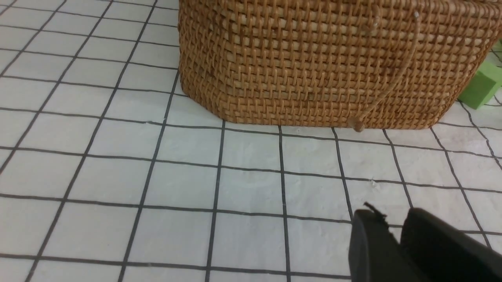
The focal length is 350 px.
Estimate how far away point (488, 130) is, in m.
0.351
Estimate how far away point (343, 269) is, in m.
0.226
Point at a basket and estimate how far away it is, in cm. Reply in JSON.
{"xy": [313, 66], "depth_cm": 27.1}
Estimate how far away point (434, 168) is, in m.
0.303
